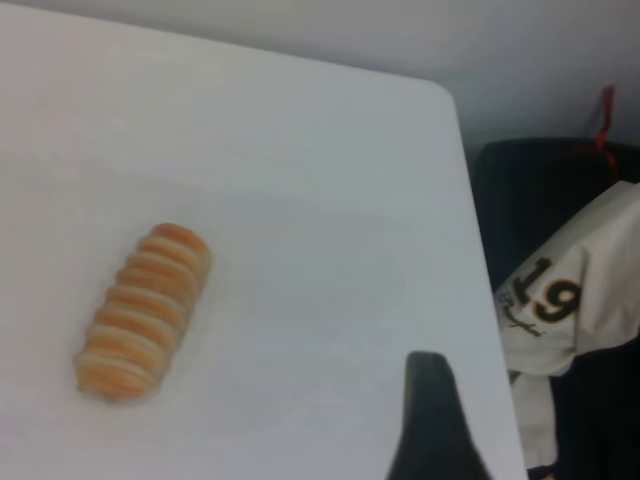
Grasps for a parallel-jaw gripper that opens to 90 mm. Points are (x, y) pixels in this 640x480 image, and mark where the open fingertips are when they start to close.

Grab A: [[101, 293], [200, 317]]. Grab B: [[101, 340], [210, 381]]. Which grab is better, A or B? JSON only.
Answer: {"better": "A", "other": "finger_hits_object"}

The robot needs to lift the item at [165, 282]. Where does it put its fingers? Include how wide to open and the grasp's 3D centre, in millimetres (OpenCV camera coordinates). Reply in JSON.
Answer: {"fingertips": [[94, 296], [200, 331]], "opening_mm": 85, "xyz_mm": [-129, 54, 472]}

